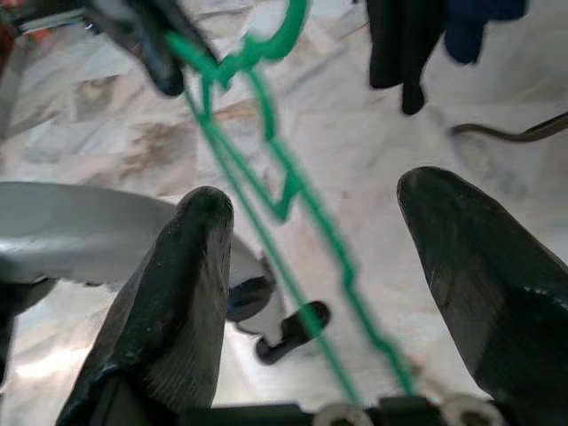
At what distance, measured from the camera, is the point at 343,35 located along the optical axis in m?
1.144

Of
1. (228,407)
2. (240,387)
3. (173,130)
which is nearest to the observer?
(228,407)

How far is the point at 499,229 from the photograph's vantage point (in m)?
0.067

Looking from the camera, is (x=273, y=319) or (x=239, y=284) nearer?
(x=239, y=284)

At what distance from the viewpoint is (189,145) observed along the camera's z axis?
113.5 centimetres

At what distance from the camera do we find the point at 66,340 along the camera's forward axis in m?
0.923

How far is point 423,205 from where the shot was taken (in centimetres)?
8.7

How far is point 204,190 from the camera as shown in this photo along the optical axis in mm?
95

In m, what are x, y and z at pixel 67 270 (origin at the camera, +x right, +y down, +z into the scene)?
(-0.172, 0.049, 0.281)

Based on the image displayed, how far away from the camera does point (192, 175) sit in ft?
3.498

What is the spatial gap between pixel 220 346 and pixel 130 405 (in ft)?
0.076

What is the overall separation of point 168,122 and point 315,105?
526mm

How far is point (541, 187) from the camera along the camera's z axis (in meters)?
0.813

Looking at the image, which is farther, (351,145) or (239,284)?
(351,145)

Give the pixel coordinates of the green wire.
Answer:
(267, 151)

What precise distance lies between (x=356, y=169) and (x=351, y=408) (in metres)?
0.864

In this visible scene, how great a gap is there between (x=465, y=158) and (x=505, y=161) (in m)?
0.086

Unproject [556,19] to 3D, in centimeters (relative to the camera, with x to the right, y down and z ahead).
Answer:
(71.8, -49.8, 93.6)
